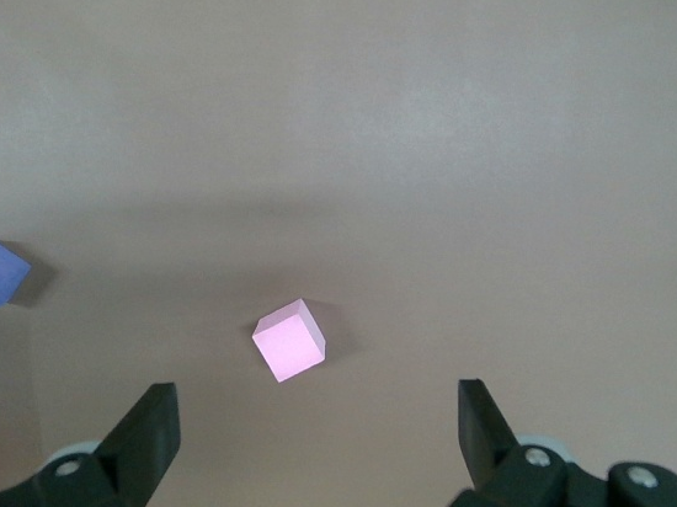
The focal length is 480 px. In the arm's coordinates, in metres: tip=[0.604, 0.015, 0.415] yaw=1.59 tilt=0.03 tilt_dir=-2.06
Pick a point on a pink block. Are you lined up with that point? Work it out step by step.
Pink block: at (289, 340)
Where the gripper would land: (347, 227)
Gap right in the picture ~ -0.064 m
Gap up in the picture ~ -0.118 m
Picture right, in the arm's axes = (cos(yaw), sin(yaw)) = (cos(1.59), sin(1.59)) = (-0.019, 1.000)
Picture up, in the arm's axes = (-sin(yaw), cos(yaw)) = (-1.000, -0.019)
Move = gap right * picture right + gap up * picture up = -0.064 * (-0.019, 1.000) + (-0.118) * (-1.000, -0.019) = (0.119, -0.062) m
Target = tip + move = (0.604, 0.015) + (0.119, -0.062) = (0.723, -0.047) m
Distance to move = sqrt(0.119**2 + (-0.062)**2) = 0.134 m
Lined up (within 0.02 m)? 0.134 >= 0.02, so no
